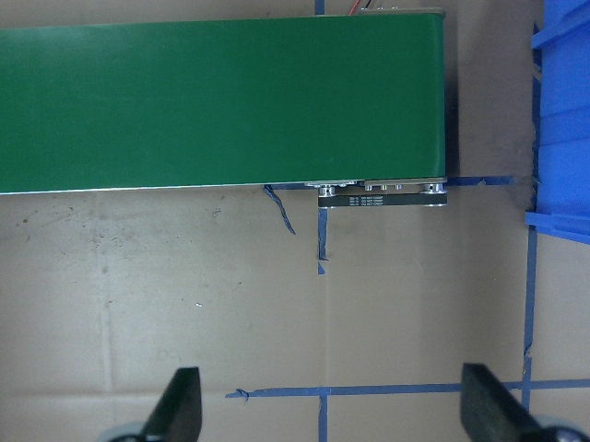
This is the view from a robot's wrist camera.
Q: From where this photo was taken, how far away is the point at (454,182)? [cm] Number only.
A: 47.8
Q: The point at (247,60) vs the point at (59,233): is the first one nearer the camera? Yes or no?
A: Yes
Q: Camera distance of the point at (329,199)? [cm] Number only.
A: 43.1
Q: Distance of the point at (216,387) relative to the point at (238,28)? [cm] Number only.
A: 38.6
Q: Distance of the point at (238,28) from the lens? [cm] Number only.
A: 39.3
